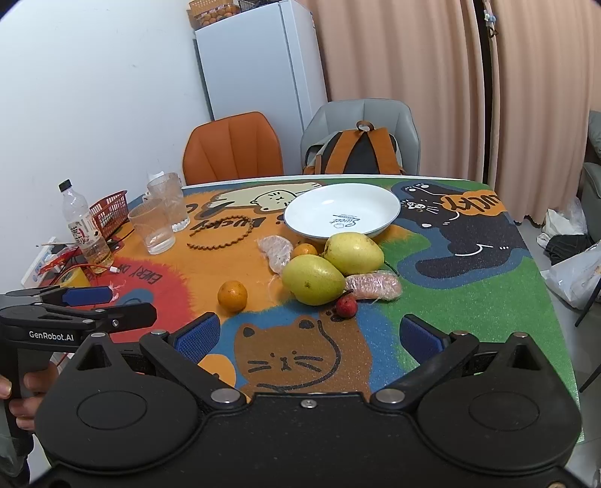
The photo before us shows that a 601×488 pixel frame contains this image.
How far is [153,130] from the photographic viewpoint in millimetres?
1001

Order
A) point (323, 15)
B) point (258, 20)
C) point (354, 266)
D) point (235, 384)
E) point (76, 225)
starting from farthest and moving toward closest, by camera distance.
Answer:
point (323, 15)
point (258, 20)
point (76, 225)
point (354, 266)
point (235, 384)

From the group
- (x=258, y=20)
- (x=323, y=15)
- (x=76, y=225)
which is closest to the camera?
(x=76, y=225)

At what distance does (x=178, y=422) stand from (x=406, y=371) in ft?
0.86

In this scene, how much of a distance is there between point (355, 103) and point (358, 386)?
1061 mm

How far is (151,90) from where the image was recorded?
0.94m

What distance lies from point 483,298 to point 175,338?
0.35 m

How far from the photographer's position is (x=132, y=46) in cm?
76.3

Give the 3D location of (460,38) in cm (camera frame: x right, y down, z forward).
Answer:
(84.3, -116.4, 105.3)

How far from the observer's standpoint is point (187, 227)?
2.020 ft

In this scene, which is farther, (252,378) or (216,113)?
(216,113)

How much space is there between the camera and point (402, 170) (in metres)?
0.89

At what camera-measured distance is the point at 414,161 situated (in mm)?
889

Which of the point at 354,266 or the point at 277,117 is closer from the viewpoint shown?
the point at 354,266

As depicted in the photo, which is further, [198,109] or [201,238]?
[198,109]

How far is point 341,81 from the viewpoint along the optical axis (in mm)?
1471

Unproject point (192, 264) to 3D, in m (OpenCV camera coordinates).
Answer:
(-0.214, 0.031, 0.483)

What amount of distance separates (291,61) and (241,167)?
0.57 m

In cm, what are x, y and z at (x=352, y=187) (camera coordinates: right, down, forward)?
(9.0, -12.1, 55.8)

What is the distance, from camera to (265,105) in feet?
4.03

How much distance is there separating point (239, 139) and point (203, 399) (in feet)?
4.44

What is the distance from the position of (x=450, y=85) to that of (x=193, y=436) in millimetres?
1787

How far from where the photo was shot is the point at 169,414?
45 millimetres
